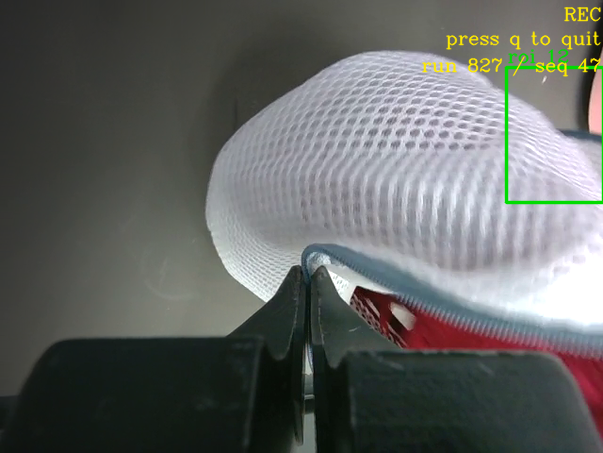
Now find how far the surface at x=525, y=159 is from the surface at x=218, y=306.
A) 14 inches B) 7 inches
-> B) 7 inches
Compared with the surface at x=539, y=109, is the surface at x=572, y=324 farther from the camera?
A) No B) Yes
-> A) No
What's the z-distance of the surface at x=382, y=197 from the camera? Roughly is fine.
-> 4 inches
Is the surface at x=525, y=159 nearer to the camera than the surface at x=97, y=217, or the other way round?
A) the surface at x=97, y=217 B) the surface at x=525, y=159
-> B) the surface at x=525, y=159
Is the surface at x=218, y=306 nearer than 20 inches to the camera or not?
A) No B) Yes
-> B) Yes
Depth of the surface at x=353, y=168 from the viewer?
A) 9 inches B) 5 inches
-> B) 5 inches
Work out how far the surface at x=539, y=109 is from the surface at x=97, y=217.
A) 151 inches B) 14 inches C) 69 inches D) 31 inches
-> B) 14 inches
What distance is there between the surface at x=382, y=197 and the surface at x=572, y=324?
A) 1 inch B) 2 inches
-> B) 2 inches
